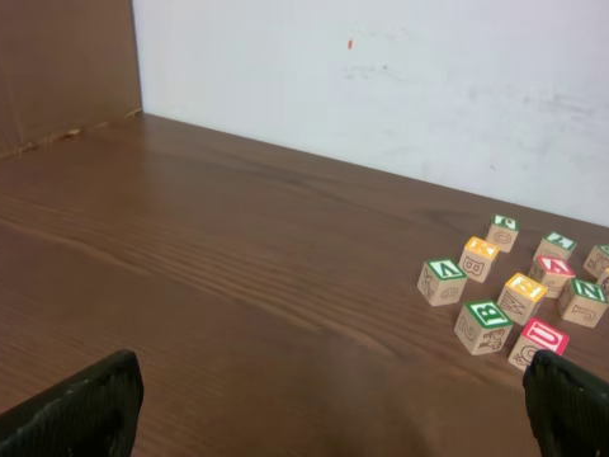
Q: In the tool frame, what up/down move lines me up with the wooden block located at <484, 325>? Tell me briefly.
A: Shift 13.6 cm down.
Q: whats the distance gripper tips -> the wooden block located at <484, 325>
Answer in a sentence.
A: From the fingertips, the distance to the wooden block located at <484, 325> comes to 25.8 cm.
